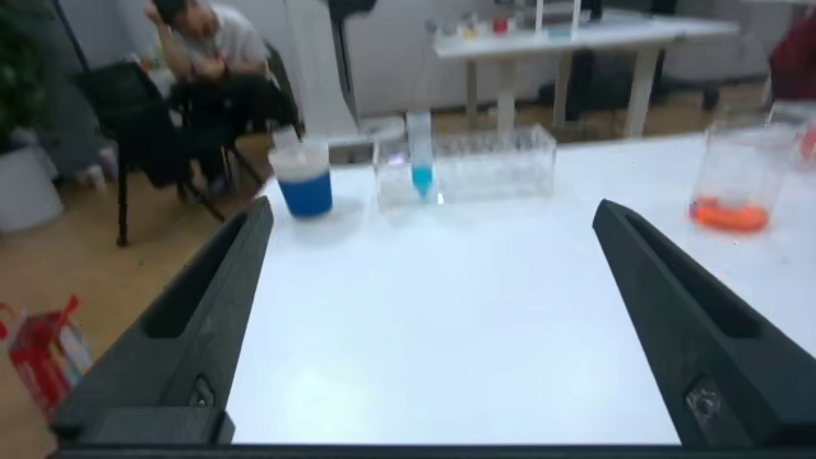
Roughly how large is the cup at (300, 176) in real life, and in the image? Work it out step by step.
Physical size ≈ 9.7 cm
Opposite edges: (298, 143), (304, 217)
Size in the image = √((304 - 298)² + (217 - 143)²) = 74 px
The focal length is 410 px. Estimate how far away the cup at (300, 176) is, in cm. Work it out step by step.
Distance from the camera = focal length · physical size / size in the image = 410 · 9.7 / 74 = 53.7 cm
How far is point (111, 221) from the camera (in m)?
2.281
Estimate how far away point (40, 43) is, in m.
2.427
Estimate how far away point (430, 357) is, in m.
0.337
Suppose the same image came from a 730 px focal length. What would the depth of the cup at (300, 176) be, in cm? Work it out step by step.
Distance from the camera = focal length · physical size / size in the image = 730 · 9.7 / 74 = 95.7 cm
